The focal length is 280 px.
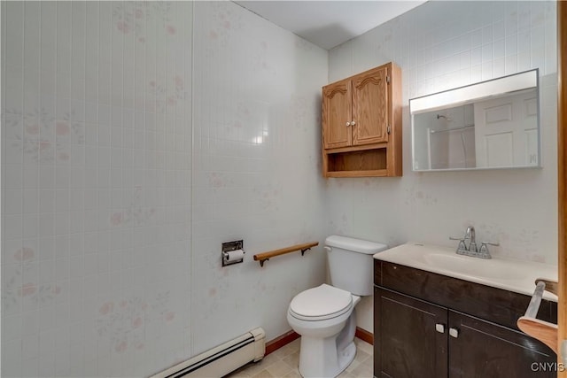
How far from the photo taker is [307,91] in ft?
7.50

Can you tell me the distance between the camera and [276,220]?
6.82 ft

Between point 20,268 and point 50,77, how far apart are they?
0.83 meters

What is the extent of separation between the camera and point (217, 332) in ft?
5.73

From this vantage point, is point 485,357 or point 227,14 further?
point 227,14

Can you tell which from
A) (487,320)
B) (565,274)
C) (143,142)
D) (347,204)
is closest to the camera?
(565,274)

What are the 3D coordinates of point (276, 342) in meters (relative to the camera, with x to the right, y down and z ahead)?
(-0.05, 1.14, 2.06)

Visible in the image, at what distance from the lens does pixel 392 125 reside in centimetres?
184

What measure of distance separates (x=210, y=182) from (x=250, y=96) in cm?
67

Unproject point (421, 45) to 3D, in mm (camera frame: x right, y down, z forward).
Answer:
(918, -957, 1841)

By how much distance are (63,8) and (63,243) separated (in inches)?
41.7

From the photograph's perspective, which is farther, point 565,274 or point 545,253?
point 545,253

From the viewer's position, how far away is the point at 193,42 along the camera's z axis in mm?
1643

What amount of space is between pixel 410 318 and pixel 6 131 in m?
2.07

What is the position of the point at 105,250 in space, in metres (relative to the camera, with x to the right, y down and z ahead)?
(-0.87, 0.30, 1.35)

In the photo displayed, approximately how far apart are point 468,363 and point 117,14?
239cm

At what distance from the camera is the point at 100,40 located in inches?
52.5

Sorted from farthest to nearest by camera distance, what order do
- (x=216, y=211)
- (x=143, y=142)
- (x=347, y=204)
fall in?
(x=347, y=204)
(x=216, y=211)
(x=143, y=142)

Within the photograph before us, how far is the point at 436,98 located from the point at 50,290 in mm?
2277

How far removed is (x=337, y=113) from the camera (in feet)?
7.14

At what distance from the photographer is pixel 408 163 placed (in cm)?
190

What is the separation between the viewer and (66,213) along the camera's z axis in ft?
4.11

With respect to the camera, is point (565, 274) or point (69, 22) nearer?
point (565, 274)
